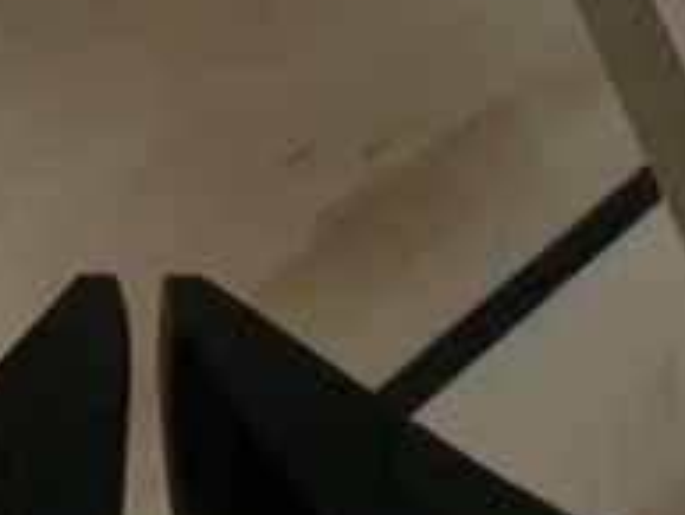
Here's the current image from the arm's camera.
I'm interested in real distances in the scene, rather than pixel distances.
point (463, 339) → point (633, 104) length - 17 centimeters.
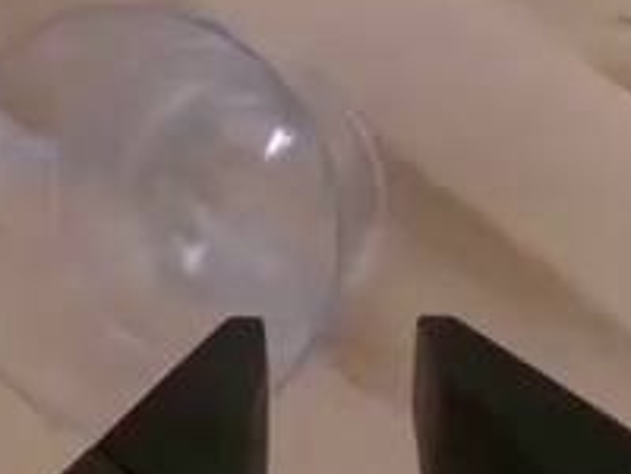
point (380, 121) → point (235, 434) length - 17 centimeters.
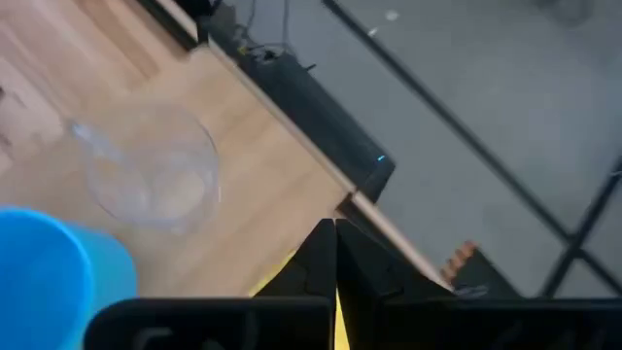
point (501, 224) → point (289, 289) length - 174 centimeters.
